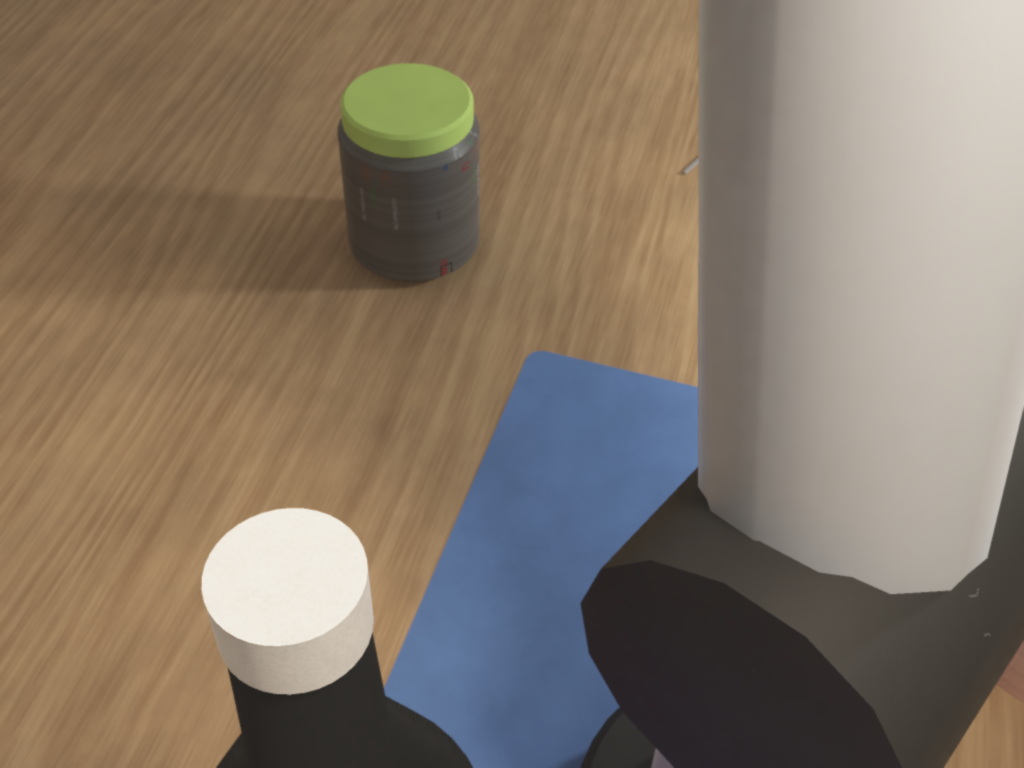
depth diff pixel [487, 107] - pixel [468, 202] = 15.1 centimetres
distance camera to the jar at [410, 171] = 65.8 centimetres
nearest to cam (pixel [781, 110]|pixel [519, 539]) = pixel [781, 110]
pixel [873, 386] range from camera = 25.2 centimetres
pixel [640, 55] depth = 89.7 centimetres
